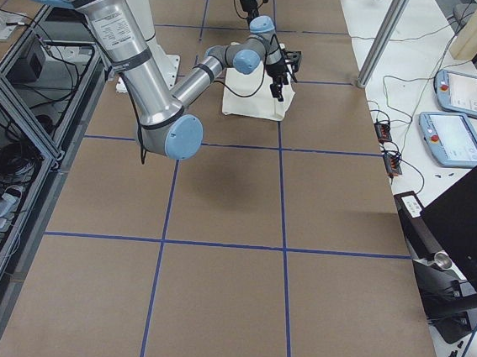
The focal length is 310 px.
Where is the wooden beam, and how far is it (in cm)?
(476, 32), 158.3 cm
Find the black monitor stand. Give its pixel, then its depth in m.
(449, 239), 0.931 m
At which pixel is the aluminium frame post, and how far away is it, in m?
(392, 26), 1.167 m
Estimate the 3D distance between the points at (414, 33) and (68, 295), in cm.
219.6
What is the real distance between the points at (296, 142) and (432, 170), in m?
0.597
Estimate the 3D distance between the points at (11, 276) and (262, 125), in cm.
164.5
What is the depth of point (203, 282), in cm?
95.1
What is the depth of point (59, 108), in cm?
233.6
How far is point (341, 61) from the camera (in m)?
1.556
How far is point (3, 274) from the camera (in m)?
1.712
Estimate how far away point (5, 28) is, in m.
1.706
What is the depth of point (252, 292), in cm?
93.3
